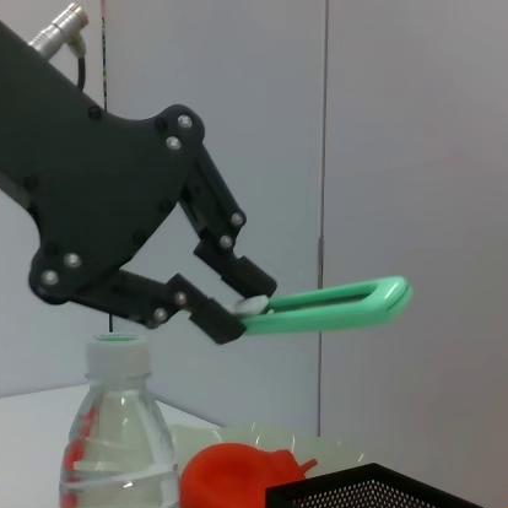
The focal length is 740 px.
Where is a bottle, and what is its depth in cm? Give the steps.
Location: (118, 484)
Edges: (63, 461), (174, 461)
Span in the image = 174 - 63 = 111 px
Real span ~ 5.5 cm
Distance from the camera = focal length * real span / span in the image = 740 * 5.5 / 111 = 36.7 cm
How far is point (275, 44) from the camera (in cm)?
68.0
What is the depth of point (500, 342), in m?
0.52
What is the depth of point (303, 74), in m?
0.65
